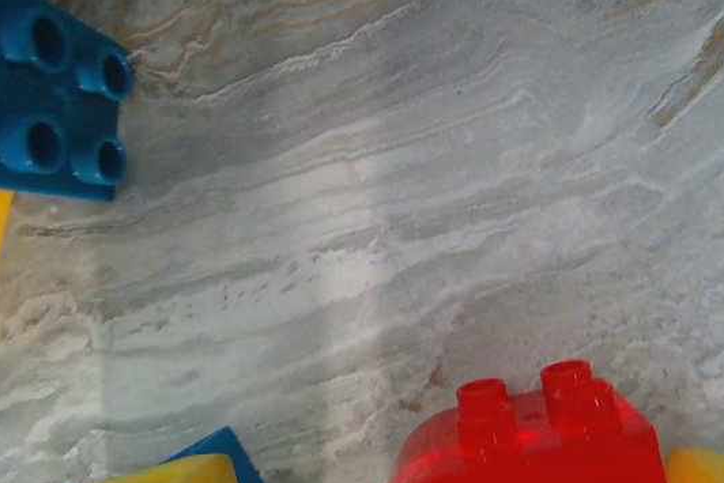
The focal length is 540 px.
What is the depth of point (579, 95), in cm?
10.3
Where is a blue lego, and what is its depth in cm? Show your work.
Pixel: (64, 76)
Edges: (64, 12), (64, 195)
Size in pixels = 195 − 12 = 183 px
Actual size ≈ 3.1 cm
Distance = focal length × actual size / size in pixels = 540 × 3.1 / 183 = 9.1 cm
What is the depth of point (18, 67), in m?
0.08
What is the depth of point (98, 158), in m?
0.10
